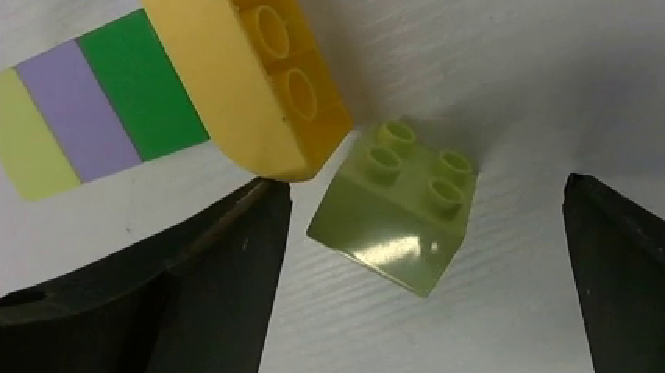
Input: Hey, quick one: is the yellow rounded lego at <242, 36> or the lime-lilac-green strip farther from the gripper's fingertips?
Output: lime-lilac-green strip
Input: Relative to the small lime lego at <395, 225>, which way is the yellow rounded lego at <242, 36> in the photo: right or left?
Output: left
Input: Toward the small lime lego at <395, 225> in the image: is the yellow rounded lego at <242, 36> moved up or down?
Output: down
